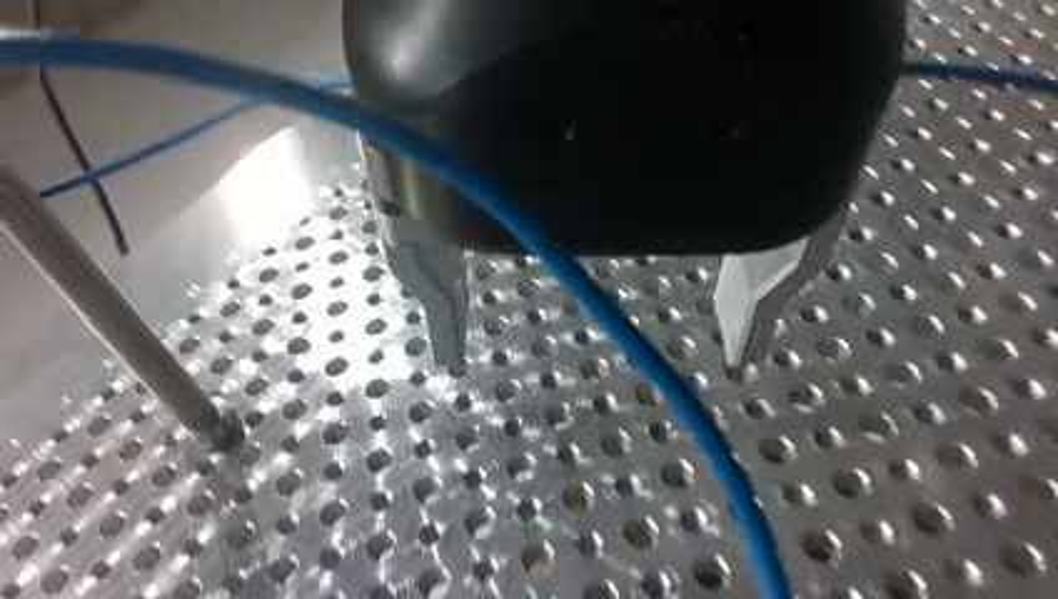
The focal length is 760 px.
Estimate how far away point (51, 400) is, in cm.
27.5
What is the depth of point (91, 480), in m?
0.248
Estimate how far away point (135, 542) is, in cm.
22.8
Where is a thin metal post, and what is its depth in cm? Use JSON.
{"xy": [38, 233], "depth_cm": 18.4}
